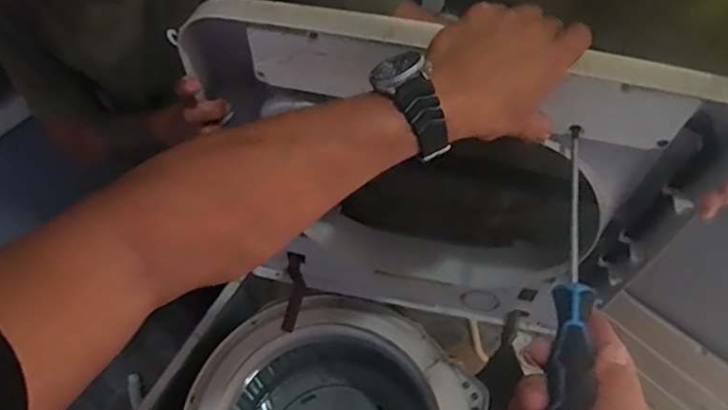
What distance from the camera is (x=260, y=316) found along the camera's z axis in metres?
0.895

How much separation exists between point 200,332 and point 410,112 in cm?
58.4

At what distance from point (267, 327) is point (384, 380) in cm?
45.7

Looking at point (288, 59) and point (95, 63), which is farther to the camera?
point (95, 63)

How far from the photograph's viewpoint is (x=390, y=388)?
4.050 feet

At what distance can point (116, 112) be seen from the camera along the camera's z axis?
2.236 ft

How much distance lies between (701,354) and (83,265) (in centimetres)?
139.8

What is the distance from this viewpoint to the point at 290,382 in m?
1.213

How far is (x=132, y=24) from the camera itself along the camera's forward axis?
0.597 metres

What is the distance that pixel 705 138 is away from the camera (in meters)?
0.511

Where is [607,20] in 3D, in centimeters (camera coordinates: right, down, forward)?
(43.8, -33.1, 100.2)

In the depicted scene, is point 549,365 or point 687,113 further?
point 687,113

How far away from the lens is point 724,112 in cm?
47.4

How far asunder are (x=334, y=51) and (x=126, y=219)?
8.91 inches

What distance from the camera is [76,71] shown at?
24.99 inches

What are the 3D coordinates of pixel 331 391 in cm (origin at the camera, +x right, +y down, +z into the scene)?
(-7.2, 41.7, 122.4)

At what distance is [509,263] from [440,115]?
1.400 feet

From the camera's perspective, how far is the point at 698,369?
1.325 m

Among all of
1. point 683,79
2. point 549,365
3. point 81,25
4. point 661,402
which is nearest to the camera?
point 549,365

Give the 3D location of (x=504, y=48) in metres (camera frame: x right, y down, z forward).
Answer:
(0.100, -0.111, 0.395)

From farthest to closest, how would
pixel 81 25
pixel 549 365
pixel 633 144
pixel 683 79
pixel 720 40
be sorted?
pixel 720 40
pixel 81 25
pixel 633 144
pixel 683 79
pixel 549 365

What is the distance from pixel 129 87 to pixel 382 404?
871 mm
